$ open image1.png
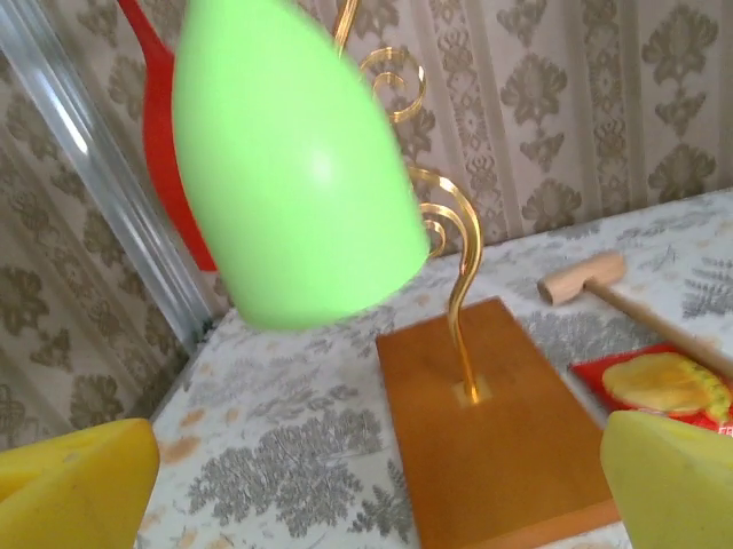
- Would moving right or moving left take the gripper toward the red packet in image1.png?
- right
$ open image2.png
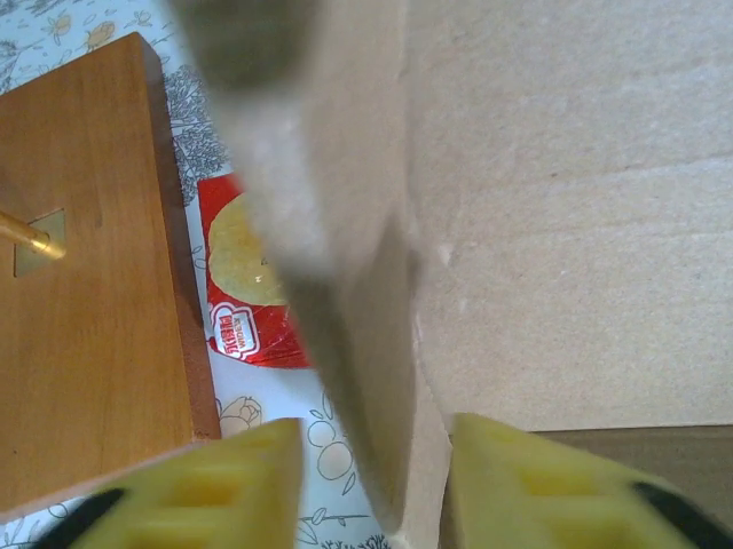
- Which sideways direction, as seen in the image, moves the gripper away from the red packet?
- right
